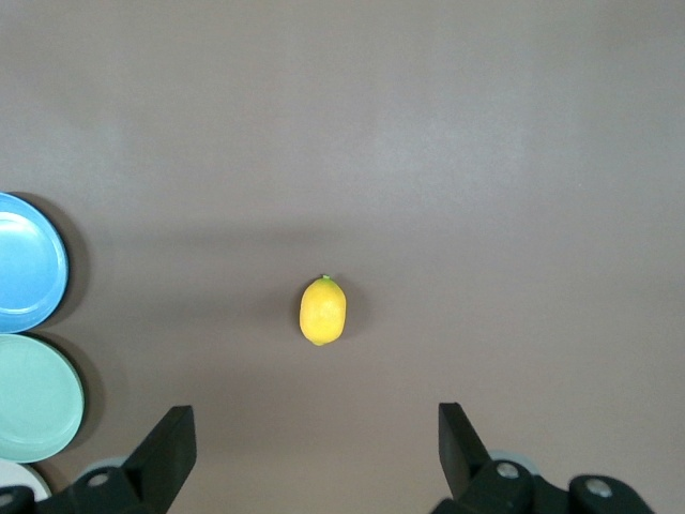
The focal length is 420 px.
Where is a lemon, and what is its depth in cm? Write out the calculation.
Pixel: (322, 310)
Opposite edges: (323, 275), (323, 345)
Size in pixels = 345 − 275 = 70 px
True size ≈ 9.2 cm
Distance from the camera = focal length × true size / size in pixels = 420 × 9.2 / 70 = 55.2 cm
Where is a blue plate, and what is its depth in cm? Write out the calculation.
Pixel: (21, 263)
Opposite edges: (34, 208), (34, 326)
Size in pixels = 326 − 208 = 118 px
True size ≈ 16.6 cm
Distance from the camera = focal length × true size / size in pixels = 420 × 16.6 / 118 = 59.1 cm
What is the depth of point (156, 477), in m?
0.118
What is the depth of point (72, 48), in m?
0.533
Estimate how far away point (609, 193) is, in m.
0.544
